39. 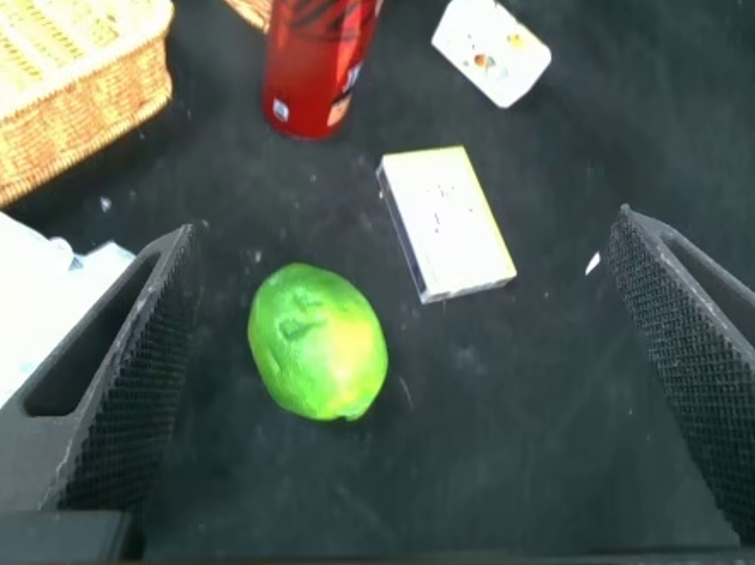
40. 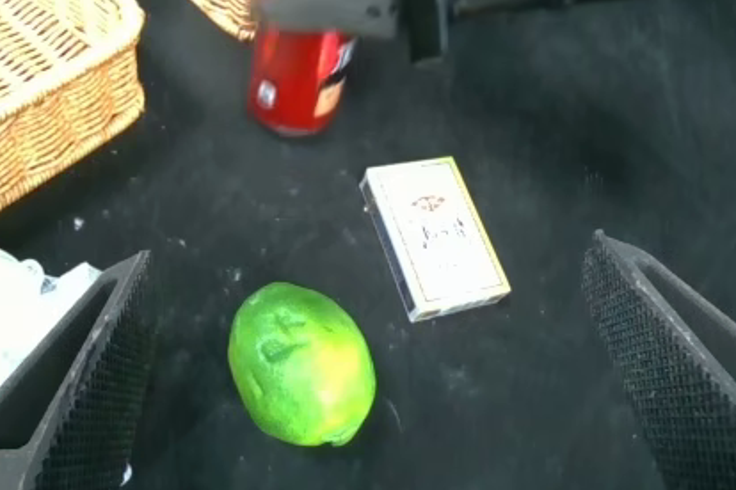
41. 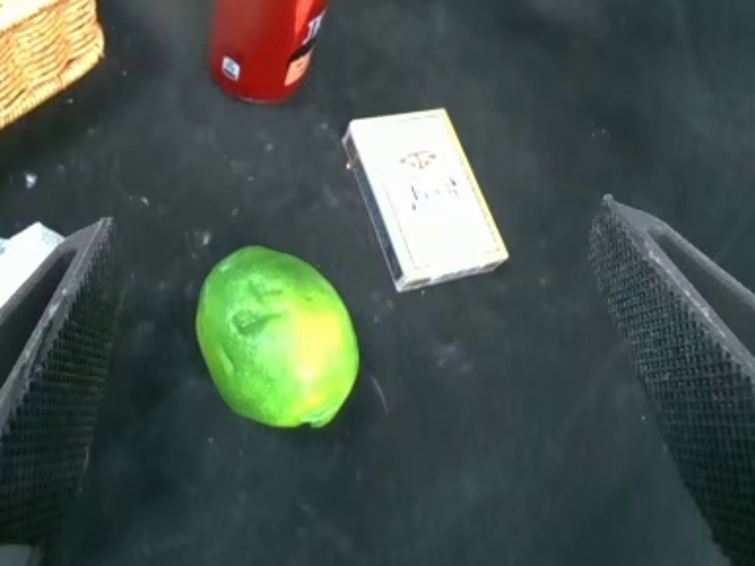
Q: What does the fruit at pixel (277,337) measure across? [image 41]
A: 6 cm
